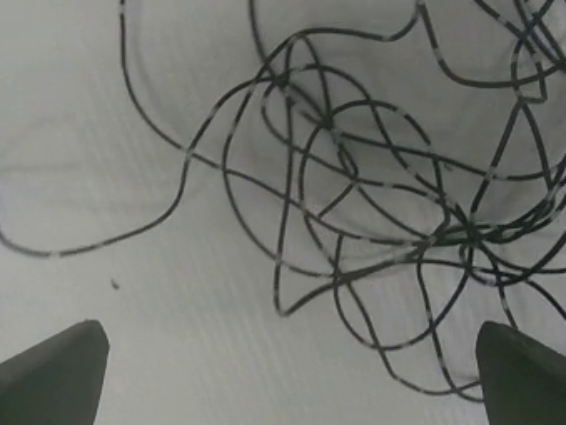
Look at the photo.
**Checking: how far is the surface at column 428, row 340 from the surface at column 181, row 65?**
Approximately 119 mm.

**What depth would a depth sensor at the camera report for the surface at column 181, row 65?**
Approximately 209 mm.

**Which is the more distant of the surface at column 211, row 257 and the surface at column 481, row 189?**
It would be the surface at column 211, row 257.

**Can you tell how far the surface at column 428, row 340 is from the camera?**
I'd estimate 212 mm.

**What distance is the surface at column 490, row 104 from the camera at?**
The depth is 179 mm.

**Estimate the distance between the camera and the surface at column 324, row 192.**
Depth: 206 mm.

